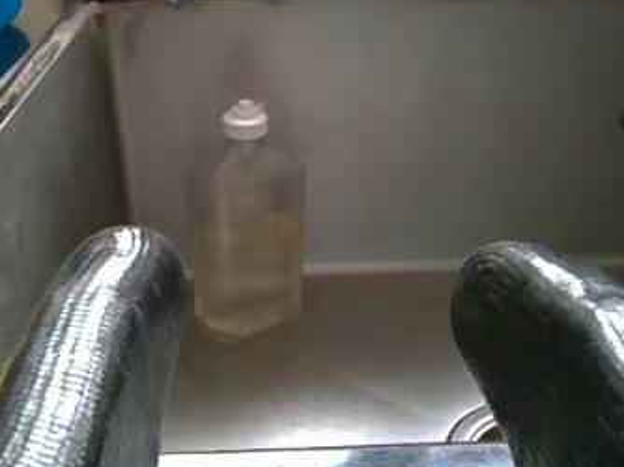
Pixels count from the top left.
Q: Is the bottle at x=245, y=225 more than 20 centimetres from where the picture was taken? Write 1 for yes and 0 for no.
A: 1
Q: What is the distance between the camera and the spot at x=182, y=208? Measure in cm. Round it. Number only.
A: 58
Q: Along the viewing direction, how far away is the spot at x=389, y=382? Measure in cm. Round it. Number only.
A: 51
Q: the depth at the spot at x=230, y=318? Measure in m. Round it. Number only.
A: 0.54
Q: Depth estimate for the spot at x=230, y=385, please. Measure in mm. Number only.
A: 501
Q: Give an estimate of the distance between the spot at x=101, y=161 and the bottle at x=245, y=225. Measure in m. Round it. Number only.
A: 0.10
